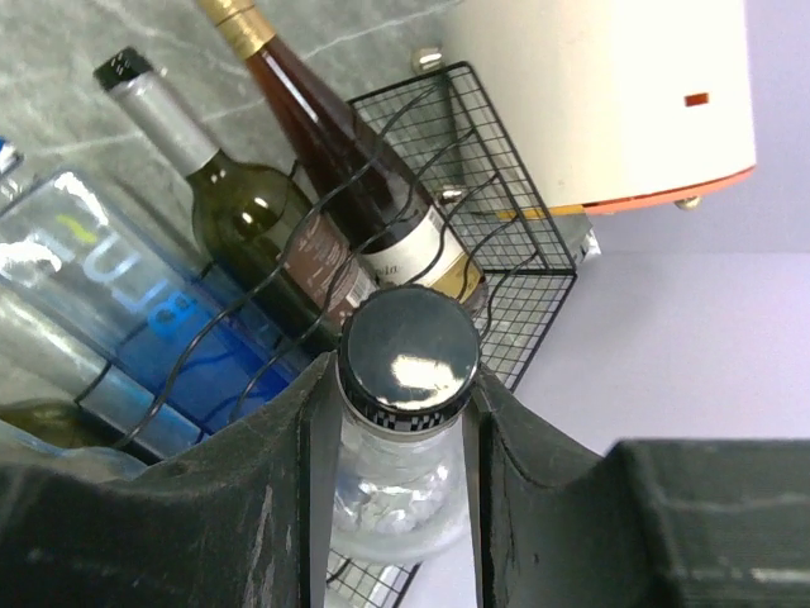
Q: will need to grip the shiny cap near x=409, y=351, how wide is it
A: 1.1 inches.
